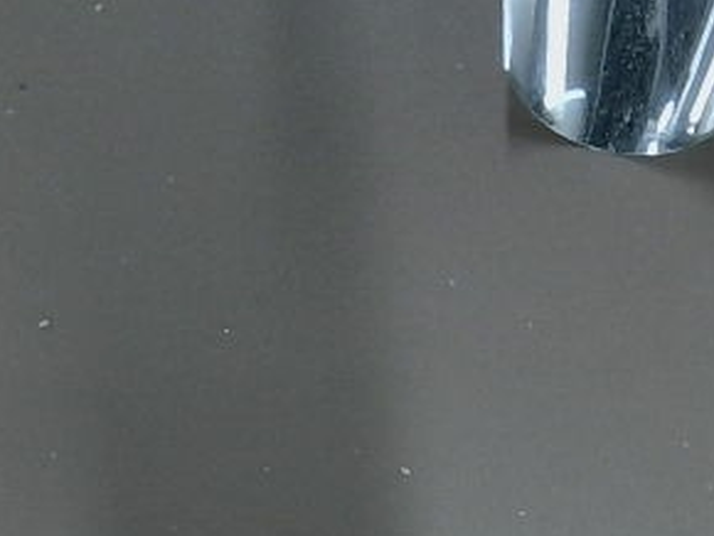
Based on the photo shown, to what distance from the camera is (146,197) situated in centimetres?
35.7

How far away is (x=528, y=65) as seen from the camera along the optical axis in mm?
325

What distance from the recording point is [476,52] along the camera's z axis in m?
0.344

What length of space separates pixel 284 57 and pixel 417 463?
128mm

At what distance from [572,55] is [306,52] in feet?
0.265

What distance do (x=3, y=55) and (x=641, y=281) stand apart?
20.4 cm

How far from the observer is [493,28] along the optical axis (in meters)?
0.343

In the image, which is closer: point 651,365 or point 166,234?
point 651,365

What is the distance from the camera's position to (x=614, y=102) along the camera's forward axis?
323 mm

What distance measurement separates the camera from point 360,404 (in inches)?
13.56

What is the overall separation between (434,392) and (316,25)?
0.115m

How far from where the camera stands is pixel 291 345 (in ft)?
1.143

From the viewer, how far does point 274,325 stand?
1.146 feet

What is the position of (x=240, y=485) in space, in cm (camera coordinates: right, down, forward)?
(-3.5, 6.6, 34.9)

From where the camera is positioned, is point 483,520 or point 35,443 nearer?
point 483,520

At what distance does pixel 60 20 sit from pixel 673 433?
22.2 centimetres

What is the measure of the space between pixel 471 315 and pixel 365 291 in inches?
1.29

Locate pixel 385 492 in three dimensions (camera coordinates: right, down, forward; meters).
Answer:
(0.008, 0.068, 0.342)

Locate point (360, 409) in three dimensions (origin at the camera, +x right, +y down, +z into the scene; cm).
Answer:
(0.1, 4.3, 34.4)

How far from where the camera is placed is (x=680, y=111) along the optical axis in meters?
0.318
